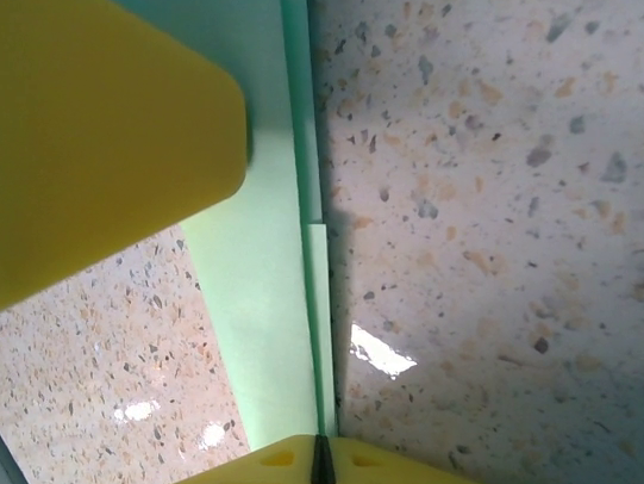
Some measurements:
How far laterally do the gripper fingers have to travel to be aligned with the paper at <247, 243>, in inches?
Looks like 0.6 inches left.
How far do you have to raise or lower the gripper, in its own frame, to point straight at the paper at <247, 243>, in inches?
Go 1.4 inches up.
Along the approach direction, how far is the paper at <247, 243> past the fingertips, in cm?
2.4 centimetres.
